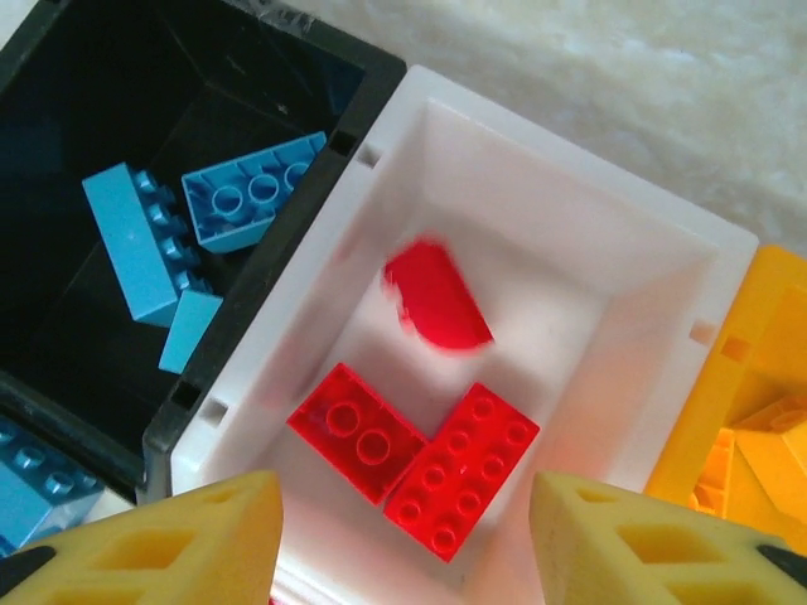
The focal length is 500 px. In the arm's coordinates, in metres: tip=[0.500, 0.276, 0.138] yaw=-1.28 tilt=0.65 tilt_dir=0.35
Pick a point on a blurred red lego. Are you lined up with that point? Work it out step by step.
Blurred red lego: pixel (436, 298)
Where the gripper would land if it went straight down: (414, 450)
Offset right in the image ≈ 0.009 m
Offset up in the image ≈ 0.059 m
Image right, in the arm's axes = (cos(yaw), sin(yaw)) = (cos(-1.28), sin(-1.28)) = (0.287, -0.958)
Image up, in the arm's axes = (-sin(yaw), cos(yaw)) = (0.958, 0.287)
Move = offset right × image right + offset up × image up = 0.009 × (0.287, -0.958) + 0.059 × (0.958, 0.287) = (0.059, 0.008) m
Goal = tip + move = (0.500, 0.276) + (0.059, 0.008) = (0.559, 0.284) m
Length of the move = √(0.059² + 0.008²) = 0.060 m
Lined up (within 0.02 m)? 0.060 ≥ 0.02, so no
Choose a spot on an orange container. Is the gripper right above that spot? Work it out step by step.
Orange container: pixel (757, 416)
Where the gripper would land if it went straight down: (414, 450)
Offset right in the image ≈ 0.145 m
Offset up in the image ≈ 0.012 m
Image right, in the arm's axes = (cos(yaw), sin(yaw)) = (cos(-1.28), sin(-1.28)) = (0.287, -0.958)
Image up, in the arm's axes = (-sin(yaw), cos(yaw)) = (0.958, 0.287)
Move = offset right × image right + offset up × image up = 0.145 × (0.287, -0.958) + 0.012 × (0.958, 0.287) = (0.053, -0.135) m
Goal = tip + move = (0.500, 0.276) + (0.053, -0.135) = (0.553, 0.141) m
Length of the move = √(0.053² + (-0.135)²) = 0.145 m
Lined up (within 0.02 m)? 0.145 ≥ 0.02, so no
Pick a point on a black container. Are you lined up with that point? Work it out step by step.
Black container: pixel (76, 114)
Where the gripper would land if it went straight down: (414, 450)
Offset right in the image ≈ -0.128 m
Offset up in the image ≈ 0.126 m
Image right, in the arm's axes = (cos(yaw), sin(yaw)) = (cos(-1.28), sin(-1.28)) = (0.287, -0.958)
Image up, in the arm's axes = (-sin(yaw), cos(yaw)) = (0.958, 0.287)
Move = offset right × image right + offset up × image up = -0.128 × (0.287, -0.958) + 0.126 × (0.958, 0.287) = (0.084, 0.159) m
Goal = tip + move = (0.500, 0.276) + (0.084, 0.159) = (0.584, 0.435) m
Length of the move = √(0.084² + 0.159²) = 0.180 m
Lined up (within 0.02 m)? 0.180 ≥ 0.02, so no
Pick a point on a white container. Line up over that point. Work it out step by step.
White container: pixel (656, 252)
Where the gripper would land if it went straight down: (414, 450)
Offset right in the image ≈ 0.083 m
Offset up in the image ≈ 0.068 m
Image right, in the arm's axes = (cos(yaw), sin(yaw)) = (cos(-1.28), sin(-1.28)) = (0.287, -0.958)
Image up, in the arm's axes = (-sin(yaw), cos(yaw)) = (0.958, 0.287)
Move = offset right × image right + offset up × image up = 0.083 × (0.287, -0.958) + 0.068 × (0.958, 0.287) = (0.089, -0.060) m
Goal = tip + move = (0.500, 0.276) + (0.089, -0.060) = (0.589, 0.216) m
Length of the move = √(0.089² + (-0.060)²) = 0.107 m
Lined up before moving (within 0.02 m)? 0.107 ≥ 0.02, so no
